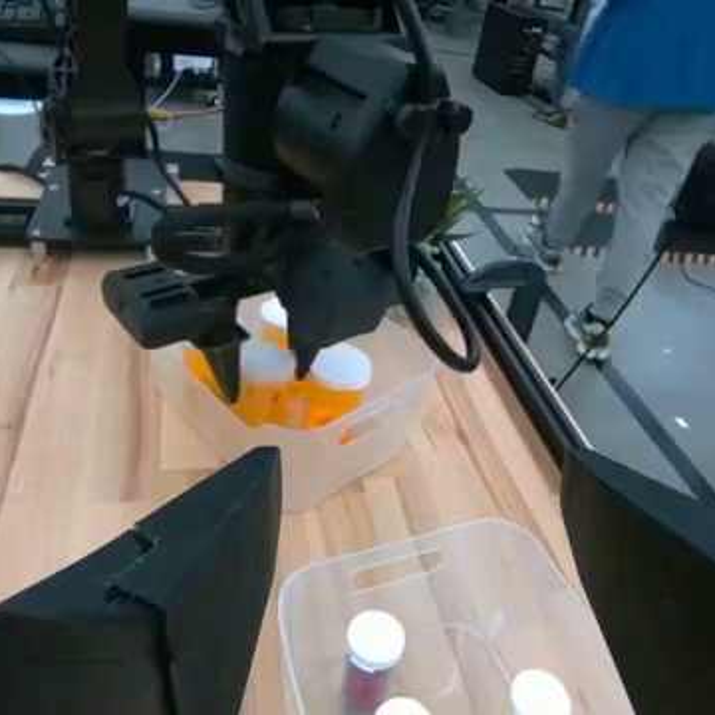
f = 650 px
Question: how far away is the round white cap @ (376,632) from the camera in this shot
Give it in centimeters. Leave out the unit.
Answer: 29.7

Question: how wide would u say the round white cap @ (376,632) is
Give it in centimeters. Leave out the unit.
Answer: 2.5

